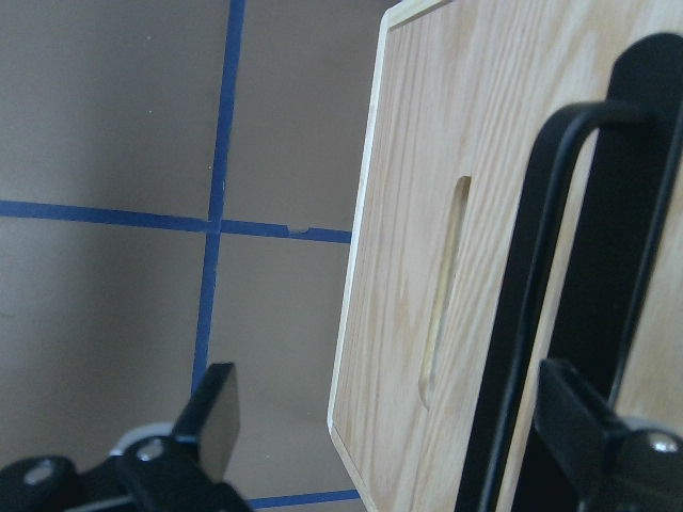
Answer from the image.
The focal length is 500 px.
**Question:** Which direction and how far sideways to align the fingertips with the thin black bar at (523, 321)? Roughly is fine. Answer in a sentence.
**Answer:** Lining my fingers up with the thin black bar at (523, 321) takes a sideways move of 0.04 m right.

